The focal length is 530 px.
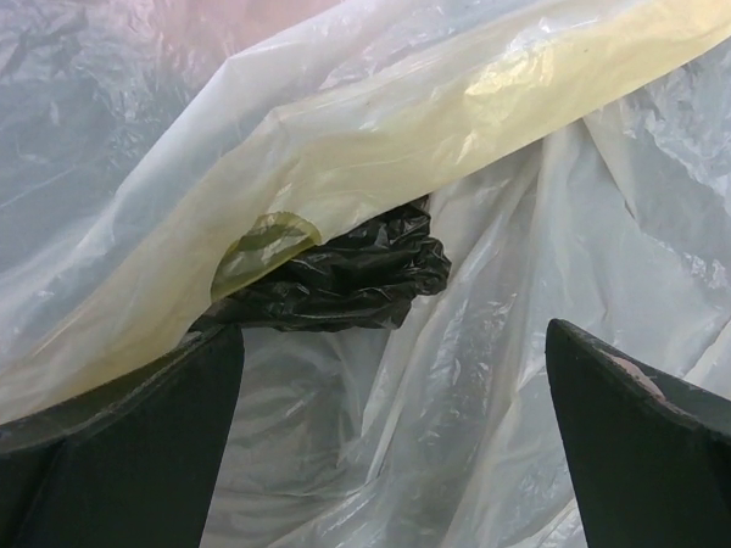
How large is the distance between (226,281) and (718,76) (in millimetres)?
190

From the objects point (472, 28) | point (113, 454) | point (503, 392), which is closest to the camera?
point (113, 454)

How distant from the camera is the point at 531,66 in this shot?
0.140 metres

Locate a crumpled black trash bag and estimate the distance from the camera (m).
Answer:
(345, 281), 0.153 m

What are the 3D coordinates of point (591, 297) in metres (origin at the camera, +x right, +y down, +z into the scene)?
(0.084, 0.009, 0.189)

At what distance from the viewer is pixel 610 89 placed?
0.499 ft

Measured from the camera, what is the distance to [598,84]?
0.492ft

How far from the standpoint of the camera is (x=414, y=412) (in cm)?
20.0

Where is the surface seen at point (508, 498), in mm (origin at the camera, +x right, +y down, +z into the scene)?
(48, 76, 174)

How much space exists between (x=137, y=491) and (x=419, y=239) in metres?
0.106

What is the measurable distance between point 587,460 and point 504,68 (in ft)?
0.328

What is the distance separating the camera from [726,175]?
190 millimetres

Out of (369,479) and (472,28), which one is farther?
(369,479)

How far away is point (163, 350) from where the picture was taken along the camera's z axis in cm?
12.0

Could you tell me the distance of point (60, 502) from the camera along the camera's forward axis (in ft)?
0.234

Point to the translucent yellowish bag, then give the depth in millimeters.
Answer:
[556,108], 147 millimeters

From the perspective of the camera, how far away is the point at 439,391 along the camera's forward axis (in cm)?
20.1

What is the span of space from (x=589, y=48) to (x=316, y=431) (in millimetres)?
163
